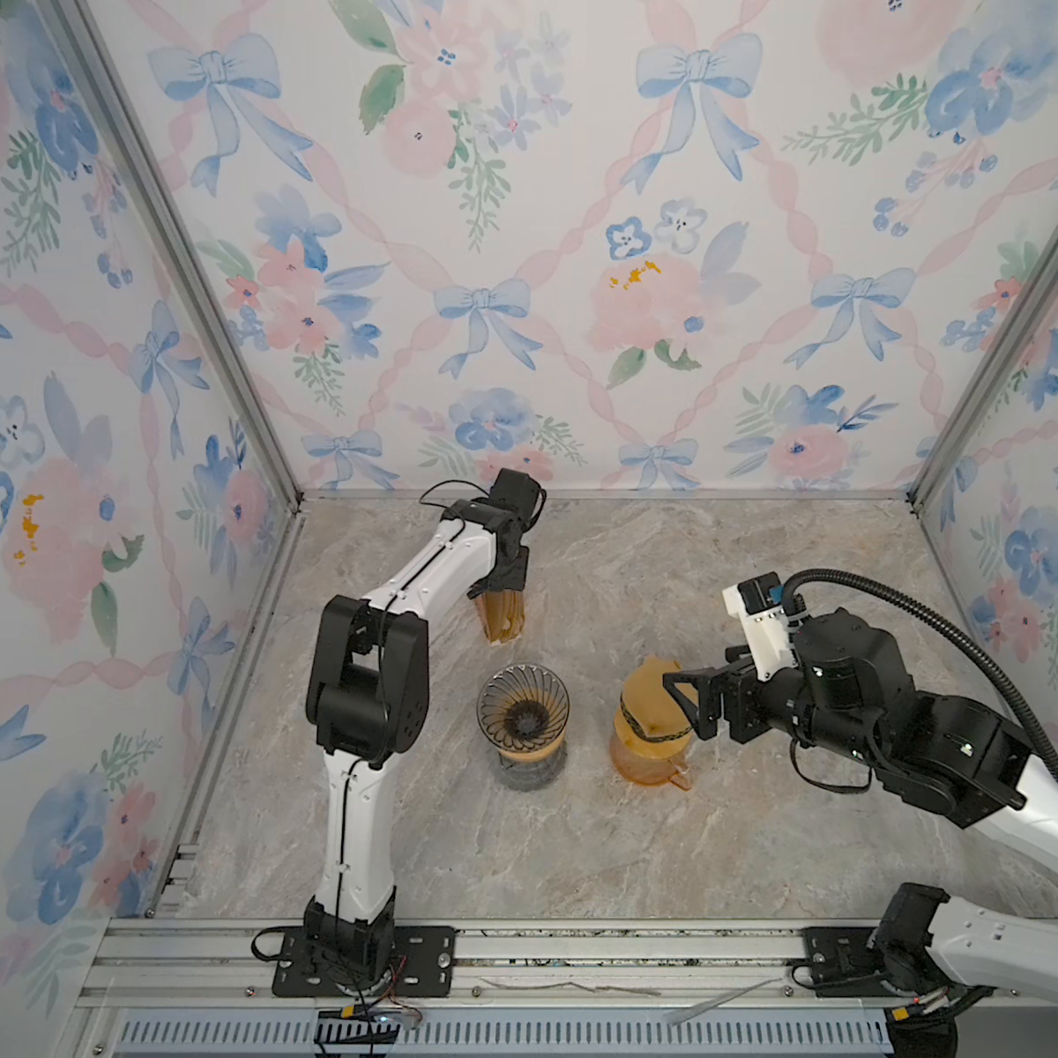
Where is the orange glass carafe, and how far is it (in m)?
(654, 771), 0.900 m
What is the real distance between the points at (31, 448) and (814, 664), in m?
0.759
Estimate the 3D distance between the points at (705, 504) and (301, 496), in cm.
77.8
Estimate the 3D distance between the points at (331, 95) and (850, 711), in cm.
89.2
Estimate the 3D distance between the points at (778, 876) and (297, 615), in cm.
80.6
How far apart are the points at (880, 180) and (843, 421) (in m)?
0.403
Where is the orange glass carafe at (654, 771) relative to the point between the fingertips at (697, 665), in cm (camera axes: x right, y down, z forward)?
-1.9, 17.6, 20.5
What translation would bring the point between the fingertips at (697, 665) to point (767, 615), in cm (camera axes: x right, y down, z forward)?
4.0, -6.1, -11.0
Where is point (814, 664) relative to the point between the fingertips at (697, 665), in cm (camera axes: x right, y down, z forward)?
5.0, -3.1, -19.6
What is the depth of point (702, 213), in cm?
90.5
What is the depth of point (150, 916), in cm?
82.9
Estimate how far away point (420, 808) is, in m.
0.874
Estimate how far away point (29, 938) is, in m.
0.665
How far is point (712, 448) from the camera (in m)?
1.216
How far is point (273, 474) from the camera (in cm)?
120.1
